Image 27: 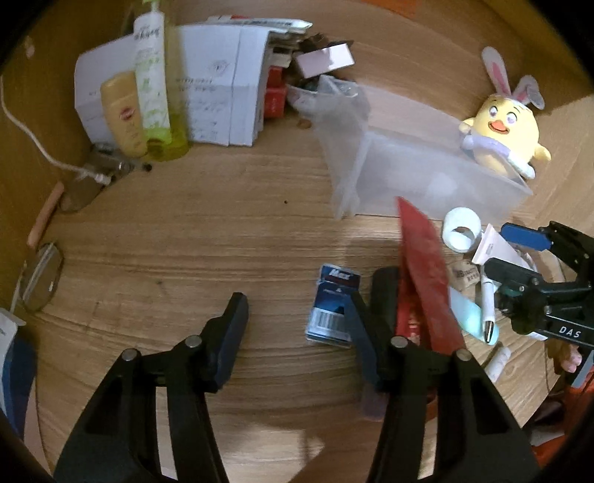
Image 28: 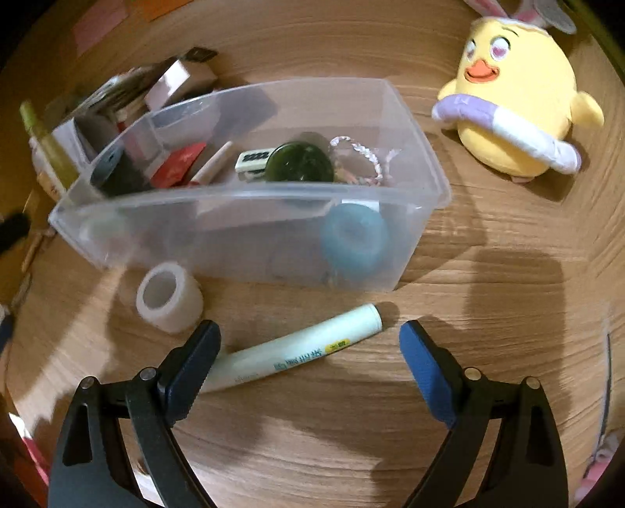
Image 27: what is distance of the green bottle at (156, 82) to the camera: The distance between the camera and the green bottle at (156, 82) comes out to 0.137 metres.
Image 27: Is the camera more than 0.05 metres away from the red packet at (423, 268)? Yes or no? Yes
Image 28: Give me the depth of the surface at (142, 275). The camera is separated from the surface at (142, 275) by 0.156 metres.
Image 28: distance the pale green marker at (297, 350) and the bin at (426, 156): The real-world distance between the pale green marker at (297, 350) and the bin at (426, 156) is approximately 0.100 metres.
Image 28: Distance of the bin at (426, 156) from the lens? The bin at (426, 156) is at a depth of 0.080 metres.
